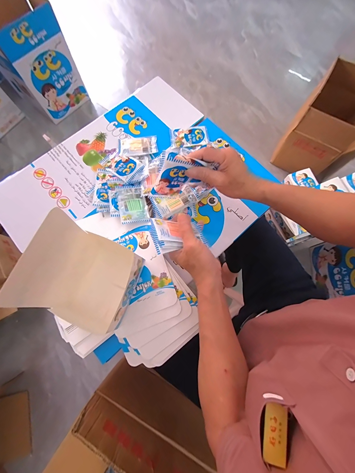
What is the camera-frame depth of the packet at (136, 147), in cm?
53.7
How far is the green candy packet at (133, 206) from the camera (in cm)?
48.0
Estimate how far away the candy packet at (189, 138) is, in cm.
54.0
